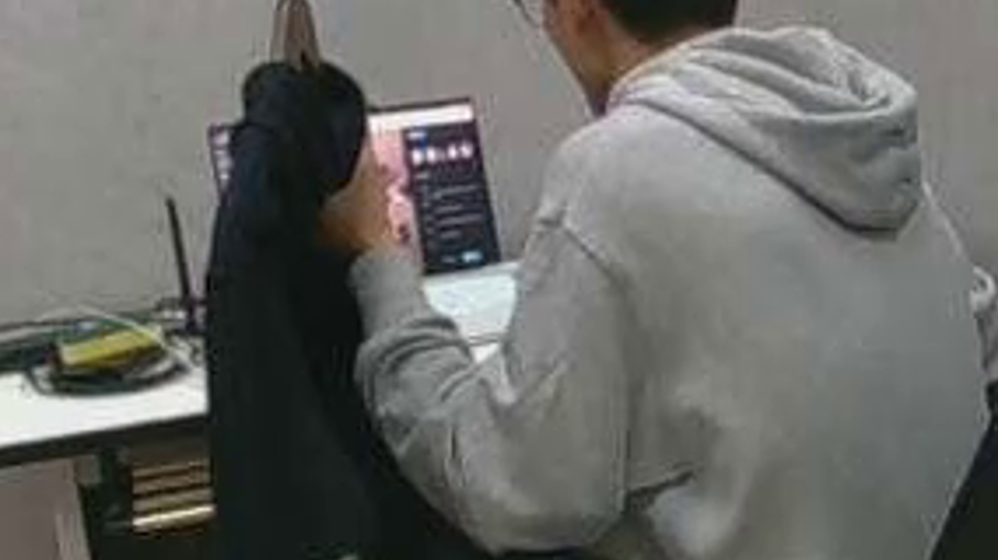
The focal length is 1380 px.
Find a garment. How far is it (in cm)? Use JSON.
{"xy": [758, 341], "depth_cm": 100.5}
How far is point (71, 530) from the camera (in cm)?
165.6
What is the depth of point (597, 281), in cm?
100.4
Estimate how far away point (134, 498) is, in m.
1.464
